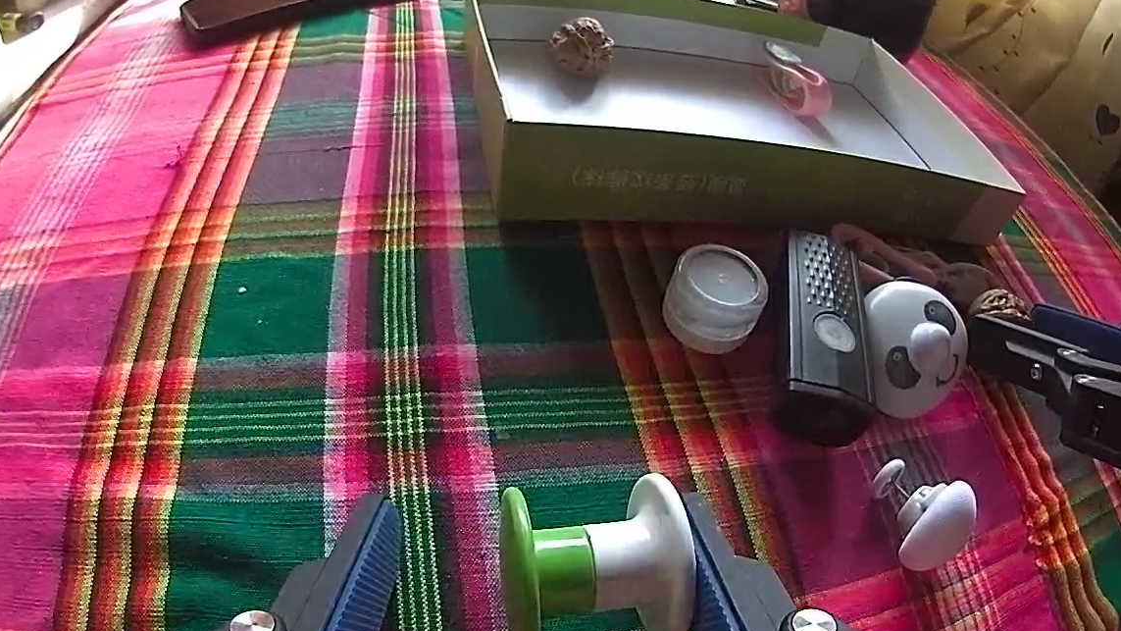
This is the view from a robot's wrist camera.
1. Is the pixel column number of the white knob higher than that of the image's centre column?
Yes
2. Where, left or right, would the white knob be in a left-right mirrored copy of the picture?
Left
